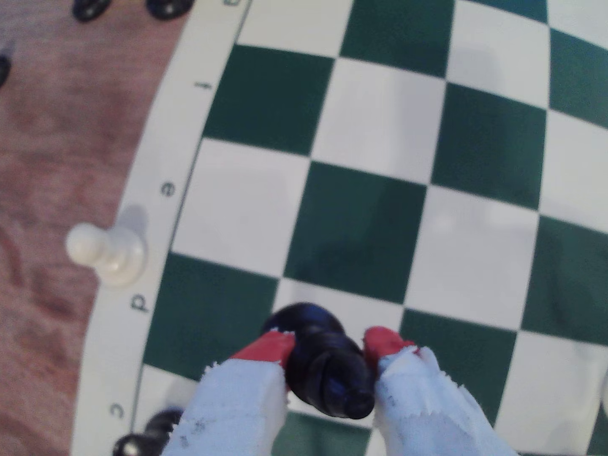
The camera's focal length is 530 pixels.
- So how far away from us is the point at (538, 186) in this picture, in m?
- Depth: 0.152 m.
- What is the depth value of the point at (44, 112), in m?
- 0.177 m.
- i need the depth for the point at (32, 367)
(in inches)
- 6.1 in or so.
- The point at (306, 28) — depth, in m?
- 0.171 m, roughly.
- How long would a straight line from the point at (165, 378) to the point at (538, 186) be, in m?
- Roughly 0.132 m.
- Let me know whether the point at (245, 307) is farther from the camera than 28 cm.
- No.
